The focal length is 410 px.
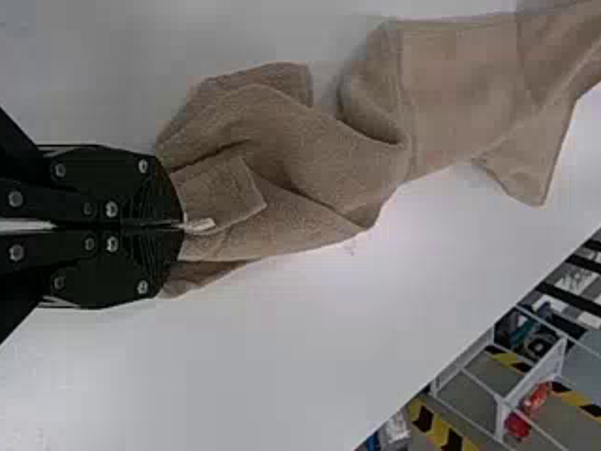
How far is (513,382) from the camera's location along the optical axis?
7.198 feet

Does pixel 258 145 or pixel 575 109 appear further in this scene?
pixel 575 109

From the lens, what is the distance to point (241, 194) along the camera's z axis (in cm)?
27.7

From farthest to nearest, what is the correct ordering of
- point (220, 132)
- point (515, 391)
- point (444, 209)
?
point (515, 391) → point (444, 209) → point (220, 132)

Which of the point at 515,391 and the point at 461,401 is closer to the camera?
the point at 515,391

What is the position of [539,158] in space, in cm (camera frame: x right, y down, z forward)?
(32.2, -9.0, 53.1)

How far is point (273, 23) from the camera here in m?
0.299

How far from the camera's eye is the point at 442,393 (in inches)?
88.48

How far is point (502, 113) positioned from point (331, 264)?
0.245m

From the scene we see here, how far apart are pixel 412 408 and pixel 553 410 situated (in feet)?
2.352

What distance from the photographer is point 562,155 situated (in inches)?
24.44

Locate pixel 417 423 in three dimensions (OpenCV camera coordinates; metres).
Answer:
(0.638, 1.077, 2.181)

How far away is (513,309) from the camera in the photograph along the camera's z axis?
253.9 centimetres

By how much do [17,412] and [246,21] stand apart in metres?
0.314

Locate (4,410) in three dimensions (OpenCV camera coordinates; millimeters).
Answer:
(-199, 125, 283)

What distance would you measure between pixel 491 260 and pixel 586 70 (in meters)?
0.278

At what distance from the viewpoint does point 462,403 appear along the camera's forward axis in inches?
85.26

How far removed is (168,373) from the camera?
34.4 centimetres

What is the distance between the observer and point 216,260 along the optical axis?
300mm

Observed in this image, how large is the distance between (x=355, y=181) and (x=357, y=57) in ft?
0.388

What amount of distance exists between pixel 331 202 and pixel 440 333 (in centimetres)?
35.3

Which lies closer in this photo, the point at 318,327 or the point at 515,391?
the point at 318,327

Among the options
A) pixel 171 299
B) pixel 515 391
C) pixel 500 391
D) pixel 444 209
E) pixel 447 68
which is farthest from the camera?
pixel 500 391
